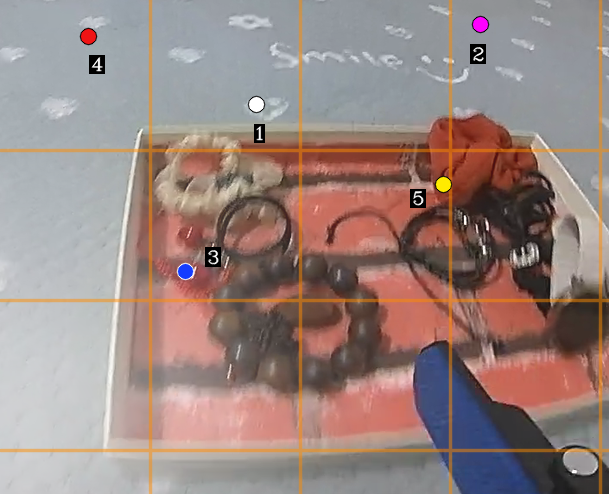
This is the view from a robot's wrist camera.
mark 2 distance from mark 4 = 55.3 centimeters
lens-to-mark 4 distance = 55.7 centimeters
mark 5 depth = 38.4 centimeters
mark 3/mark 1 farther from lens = mark 1
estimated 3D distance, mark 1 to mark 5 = 19.0 centimeters
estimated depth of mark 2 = 72.1 centimeters
